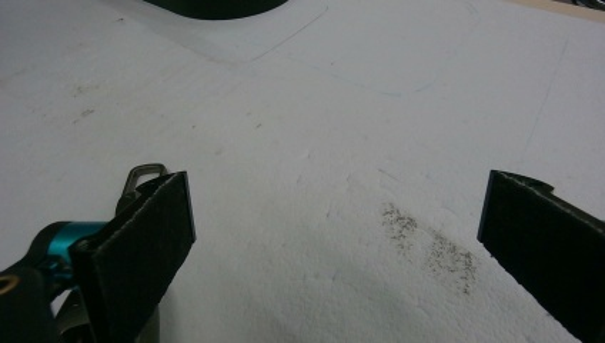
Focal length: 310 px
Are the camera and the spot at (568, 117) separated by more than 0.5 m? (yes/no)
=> no
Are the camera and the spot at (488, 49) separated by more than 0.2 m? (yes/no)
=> yes
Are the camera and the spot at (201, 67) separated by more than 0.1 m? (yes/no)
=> yes
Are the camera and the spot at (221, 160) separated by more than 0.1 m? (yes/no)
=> yes
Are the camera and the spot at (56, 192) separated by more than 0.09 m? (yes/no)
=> yes
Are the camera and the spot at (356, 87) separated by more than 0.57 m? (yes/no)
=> no
